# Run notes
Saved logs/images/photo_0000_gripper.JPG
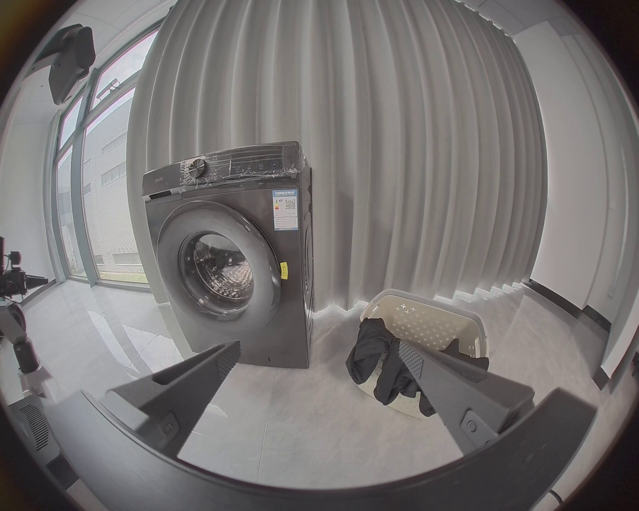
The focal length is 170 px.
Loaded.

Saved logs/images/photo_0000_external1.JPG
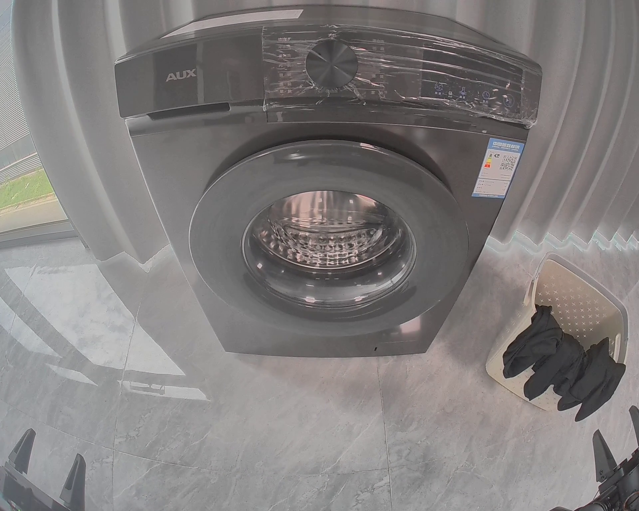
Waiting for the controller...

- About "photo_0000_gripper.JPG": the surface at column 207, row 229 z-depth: 45.5 cm
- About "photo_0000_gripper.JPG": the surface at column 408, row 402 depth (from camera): 41.8 cm
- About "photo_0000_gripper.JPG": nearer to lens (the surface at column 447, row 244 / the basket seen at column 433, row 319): The basket seen at column 433, row 319
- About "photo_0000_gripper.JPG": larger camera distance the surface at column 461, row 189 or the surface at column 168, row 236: The surface at column 461, row 189
